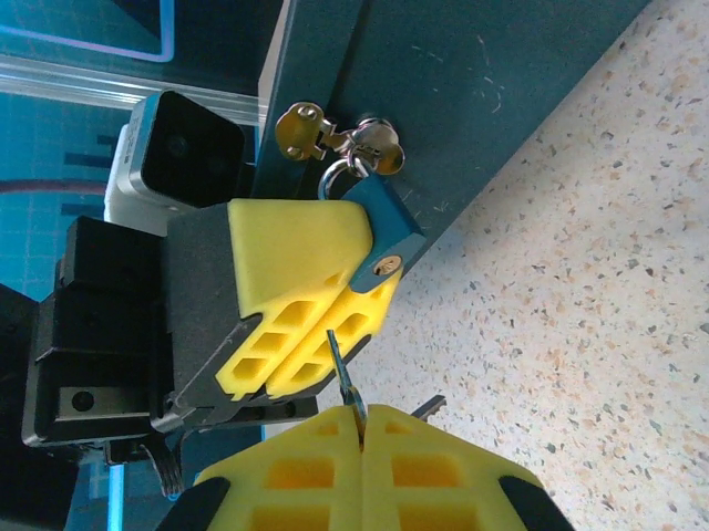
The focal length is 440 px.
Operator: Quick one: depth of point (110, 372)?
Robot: 13cm
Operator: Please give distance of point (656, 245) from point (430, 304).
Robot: 12cm
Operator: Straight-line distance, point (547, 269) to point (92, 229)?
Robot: 16cm
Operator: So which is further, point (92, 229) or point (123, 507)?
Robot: point (123, 507)
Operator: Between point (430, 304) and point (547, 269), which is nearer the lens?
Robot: point (547, 269)
